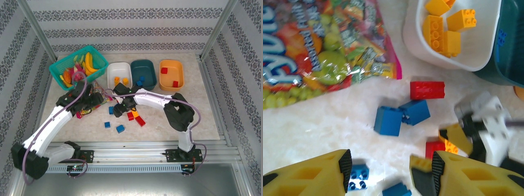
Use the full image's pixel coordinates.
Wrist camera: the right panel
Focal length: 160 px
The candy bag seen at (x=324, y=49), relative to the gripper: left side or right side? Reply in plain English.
left

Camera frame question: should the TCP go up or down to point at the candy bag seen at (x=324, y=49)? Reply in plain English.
Go up to aim at the candy bag seen at (x=324, y=49).

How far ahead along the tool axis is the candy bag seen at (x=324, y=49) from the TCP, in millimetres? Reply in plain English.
123 millimeters more.

